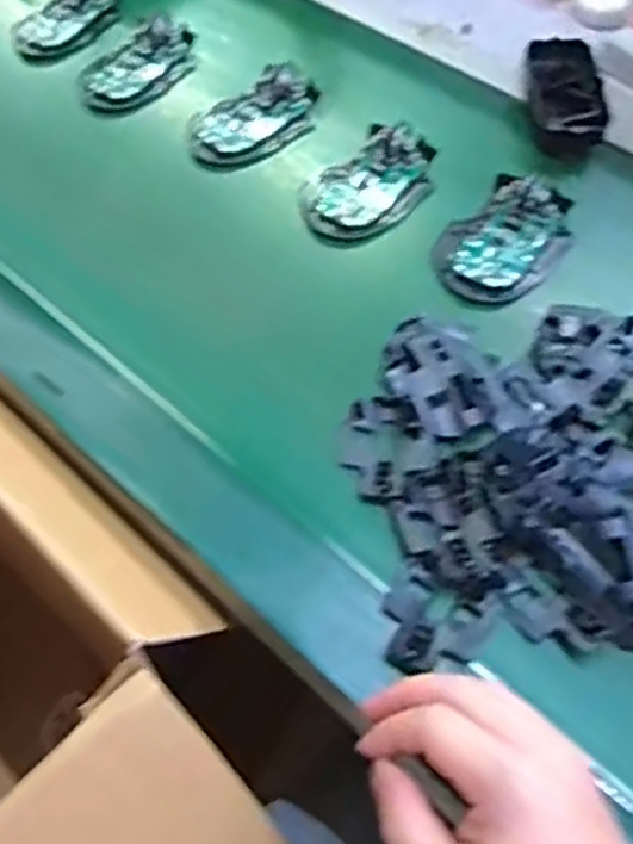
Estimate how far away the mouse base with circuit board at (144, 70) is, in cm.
70.7
